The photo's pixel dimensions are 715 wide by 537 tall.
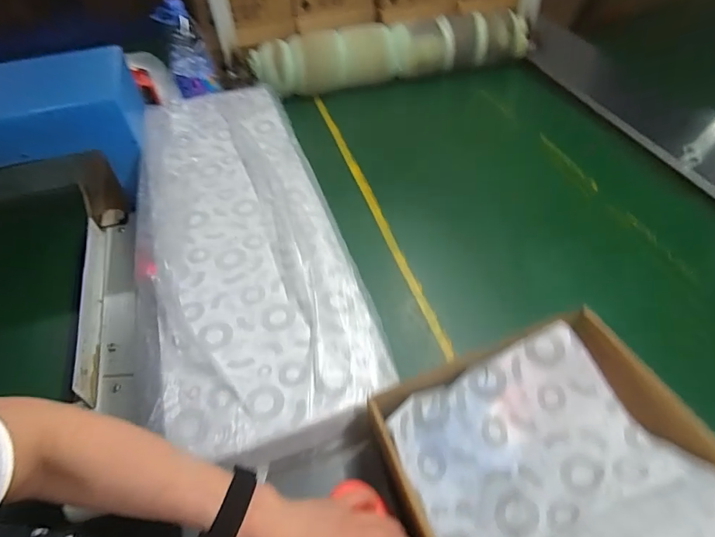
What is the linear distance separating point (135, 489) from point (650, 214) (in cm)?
103.8

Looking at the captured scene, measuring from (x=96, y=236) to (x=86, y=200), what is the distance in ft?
0.483

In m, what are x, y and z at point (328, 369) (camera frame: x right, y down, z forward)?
(-0.037, 0.130, 0.576)

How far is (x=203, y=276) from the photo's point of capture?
69.3 centimetres

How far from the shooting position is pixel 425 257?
4.199 feet

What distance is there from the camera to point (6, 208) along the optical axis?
101.6cm

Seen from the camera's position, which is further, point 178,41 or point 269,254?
point 178,41

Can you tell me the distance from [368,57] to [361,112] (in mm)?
163

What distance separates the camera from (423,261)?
1285 mm

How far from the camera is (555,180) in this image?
3.318ft

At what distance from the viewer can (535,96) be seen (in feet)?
4.128

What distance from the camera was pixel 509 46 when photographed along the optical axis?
1.295 m

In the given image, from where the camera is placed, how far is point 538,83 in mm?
1260

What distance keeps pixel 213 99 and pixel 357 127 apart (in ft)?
1.569

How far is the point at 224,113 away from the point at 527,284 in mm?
811

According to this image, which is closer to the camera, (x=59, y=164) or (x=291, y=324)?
(x=291, y=324)

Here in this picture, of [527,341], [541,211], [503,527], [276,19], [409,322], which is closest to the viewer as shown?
[503,527]

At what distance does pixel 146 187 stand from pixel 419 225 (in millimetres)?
741

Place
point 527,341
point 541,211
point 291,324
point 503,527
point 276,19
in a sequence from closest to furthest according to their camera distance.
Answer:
point 503,527 → point 527,341 → point 291,324 → point 541,211 → point 276,19

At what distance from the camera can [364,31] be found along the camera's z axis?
4.082 ft

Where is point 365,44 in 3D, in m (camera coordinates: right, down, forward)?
(0.024, -0.636, 1.270)

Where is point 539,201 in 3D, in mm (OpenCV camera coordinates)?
(436, -160, 1048)
